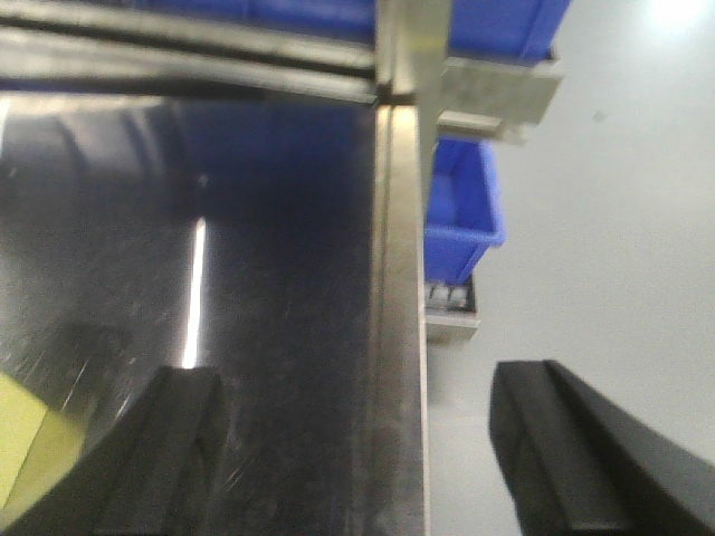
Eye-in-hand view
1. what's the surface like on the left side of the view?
dark and glossy with a metal edge
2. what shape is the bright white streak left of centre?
long thin straight line
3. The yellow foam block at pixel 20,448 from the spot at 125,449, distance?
About 29.8 cm
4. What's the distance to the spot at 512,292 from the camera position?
About 134.9 cm
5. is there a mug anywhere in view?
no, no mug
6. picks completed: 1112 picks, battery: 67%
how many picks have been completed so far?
1112 picks have been completed.
